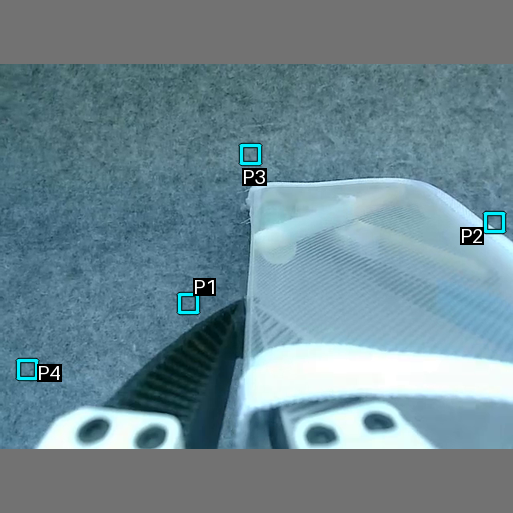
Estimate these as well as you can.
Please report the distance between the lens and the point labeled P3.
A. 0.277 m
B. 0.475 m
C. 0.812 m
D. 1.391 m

A

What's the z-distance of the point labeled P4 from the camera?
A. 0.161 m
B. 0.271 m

B

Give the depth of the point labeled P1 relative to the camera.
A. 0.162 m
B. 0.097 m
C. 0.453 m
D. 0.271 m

D

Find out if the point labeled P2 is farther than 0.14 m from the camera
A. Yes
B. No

A

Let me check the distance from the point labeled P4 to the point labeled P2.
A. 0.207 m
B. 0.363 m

B

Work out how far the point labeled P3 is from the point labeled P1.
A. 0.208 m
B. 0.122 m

B

